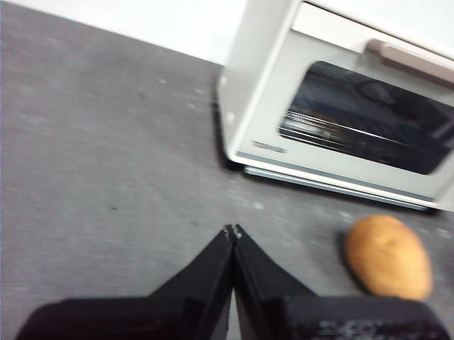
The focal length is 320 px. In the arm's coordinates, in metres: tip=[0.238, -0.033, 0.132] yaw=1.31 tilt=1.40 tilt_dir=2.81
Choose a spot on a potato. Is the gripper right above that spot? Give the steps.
Potato: at (388, 256)
Spot straight below the gripper: below the image
Error right in the image ≈ 0.174 m
Error up in the image ≈ 0.117 m
Image right, in the arm's axes = (cos(yaw), sin(yaw)) = (cos(1.31), sin(1.31)) = (0.258, 0.966)
Image up, in the arm's axes = (-sin(yaw), cos(yaw)) = (-0.966, 0.258)
Move = error right × image right + error up × image up = 0.174 × (0.258, 0.966) + 0.117 × (-0.966, 0.258) = (-0.068, 0.198) m
Target = tip + move = (0.238, -0.033) + (-0.068, 0.198) = (0.170, 0.165) m
Length of the move = √((-0.068)² + 0.198²) = 0.209 m
Lined up (within 0.02 m)? 0.209 ≥ 0.02, so no
